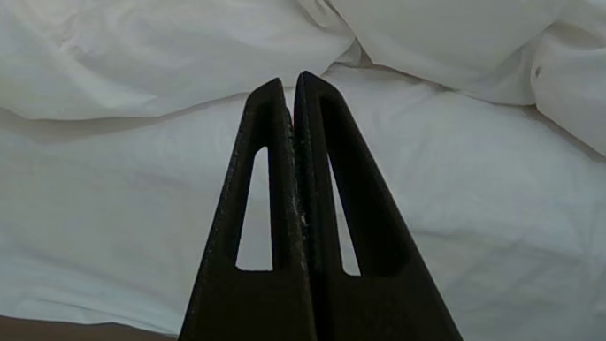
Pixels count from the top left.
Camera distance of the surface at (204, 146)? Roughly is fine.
Around 52 cm
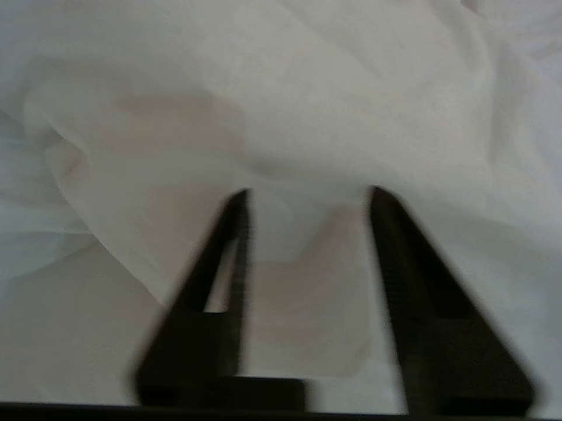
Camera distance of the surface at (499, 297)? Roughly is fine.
Around 15 cm
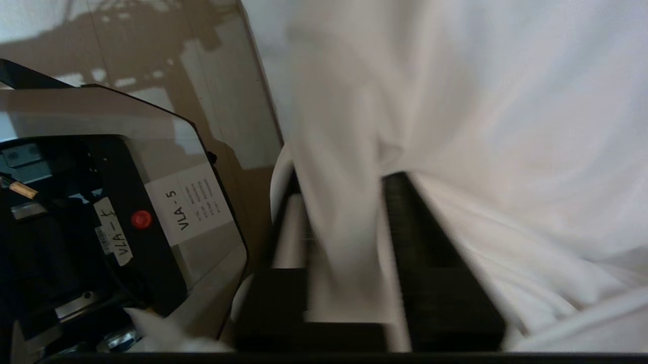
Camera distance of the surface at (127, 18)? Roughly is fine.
Around 78 cm
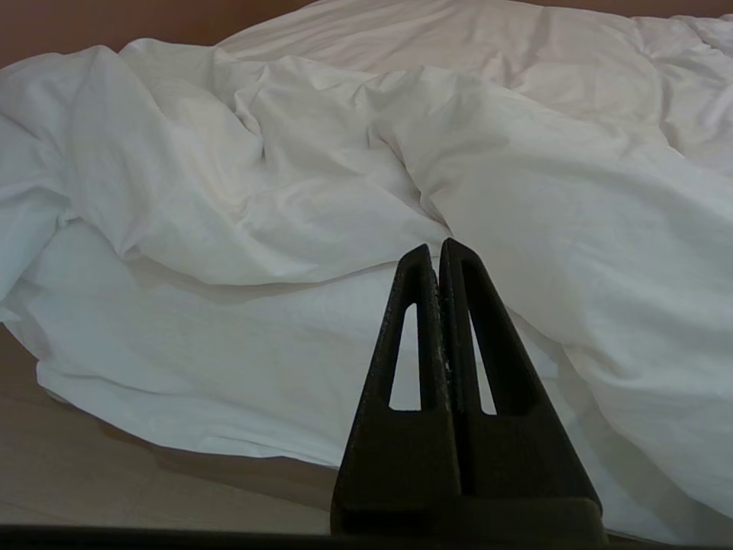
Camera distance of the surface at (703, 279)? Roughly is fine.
Around 40 cm
